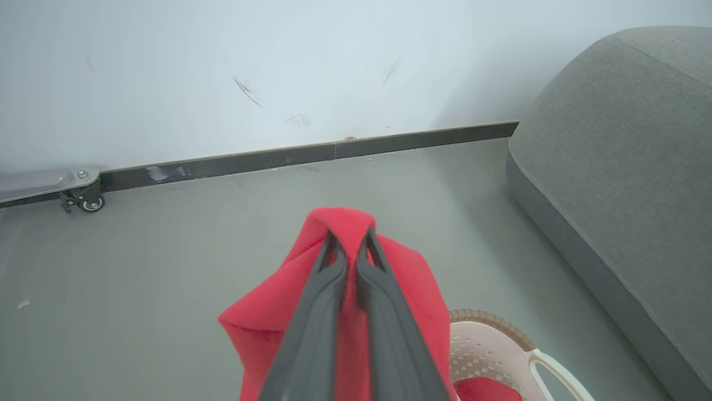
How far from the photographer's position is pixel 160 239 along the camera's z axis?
497mm

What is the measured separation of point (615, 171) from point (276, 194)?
0.58m

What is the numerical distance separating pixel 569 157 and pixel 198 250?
646mm

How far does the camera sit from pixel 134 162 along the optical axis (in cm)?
53.3

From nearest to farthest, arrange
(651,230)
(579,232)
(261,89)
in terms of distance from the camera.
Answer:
(651,230) < (579,232) < (261,89)

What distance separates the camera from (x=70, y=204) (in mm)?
478

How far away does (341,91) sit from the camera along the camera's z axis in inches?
21.41

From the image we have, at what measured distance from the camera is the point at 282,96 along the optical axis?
519 mm

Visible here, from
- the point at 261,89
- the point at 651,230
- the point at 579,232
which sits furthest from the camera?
the point at 261,89

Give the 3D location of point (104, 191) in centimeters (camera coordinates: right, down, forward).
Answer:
(-53.1, -4.4, 55.0)

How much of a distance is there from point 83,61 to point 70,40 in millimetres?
31

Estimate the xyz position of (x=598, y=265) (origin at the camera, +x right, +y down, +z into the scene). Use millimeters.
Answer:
(381, 84, 407)

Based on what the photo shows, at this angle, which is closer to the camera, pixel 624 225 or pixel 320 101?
pixel 624 225

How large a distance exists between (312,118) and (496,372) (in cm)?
53.2

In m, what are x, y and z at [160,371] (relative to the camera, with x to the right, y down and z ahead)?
(-0.277, 0.225, 0.369)

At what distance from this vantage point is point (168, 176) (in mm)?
571

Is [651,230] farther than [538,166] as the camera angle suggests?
No

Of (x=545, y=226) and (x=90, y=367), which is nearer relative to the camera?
(x=90, y=367)

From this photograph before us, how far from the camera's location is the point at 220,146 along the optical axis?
56.4 cm

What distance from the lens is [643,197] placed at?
32.8cm

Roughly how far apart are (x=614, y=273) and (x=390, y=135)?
0.50 meters

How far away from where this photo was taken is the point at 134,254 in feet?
1.55

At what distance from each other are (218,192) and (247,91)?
0.22 metres
